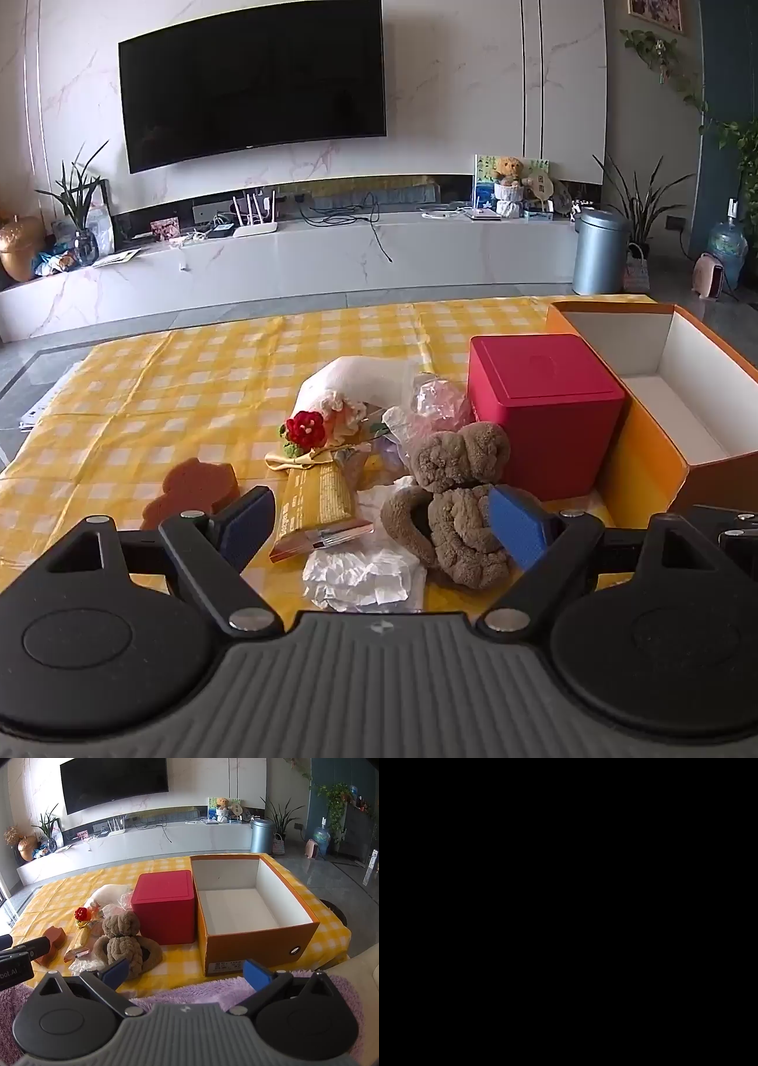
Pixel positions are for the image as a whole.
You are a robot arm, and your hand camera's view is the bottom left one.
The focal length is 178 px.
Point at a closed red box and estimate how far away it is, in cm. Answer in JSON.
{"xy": [166, 907], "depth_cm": 31.6}
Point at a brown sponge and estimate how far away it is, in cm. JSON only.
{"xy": [53, 943], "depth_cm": 35.2}
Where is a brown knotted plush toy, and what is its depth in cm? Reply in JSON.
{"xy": [125, 940], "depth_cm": 30.6}
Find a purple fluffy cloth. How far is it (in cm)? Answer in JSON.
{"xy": [201, 993], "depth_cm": 25.3}
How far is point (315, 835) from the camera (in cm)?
183.4
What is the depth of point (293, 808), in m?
1.714
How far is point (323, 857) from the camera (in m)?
1.809
